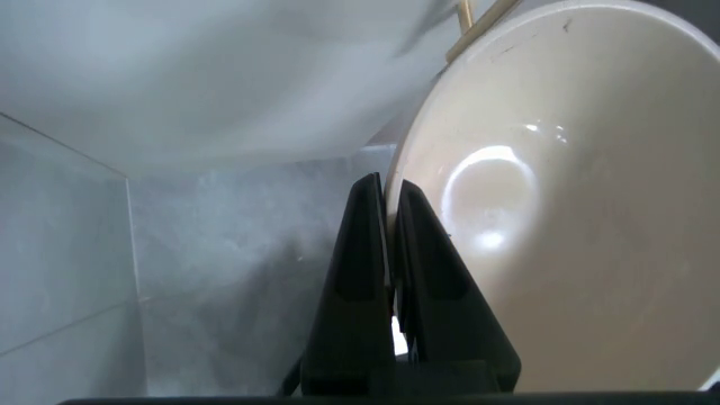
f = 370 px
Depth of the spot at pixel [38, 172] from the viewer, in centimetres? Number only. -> 41.7
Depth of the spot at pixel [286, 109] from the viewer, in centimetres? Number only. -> 40.9
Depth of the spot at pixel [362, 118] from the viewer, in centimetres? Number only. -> 49.4
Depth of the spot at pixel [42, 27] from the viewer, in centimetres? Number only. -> 20.6
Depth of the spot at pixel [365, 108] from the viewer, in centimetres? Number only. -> 45.2
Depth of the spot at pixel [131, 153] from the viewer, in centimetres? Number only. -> 47.7
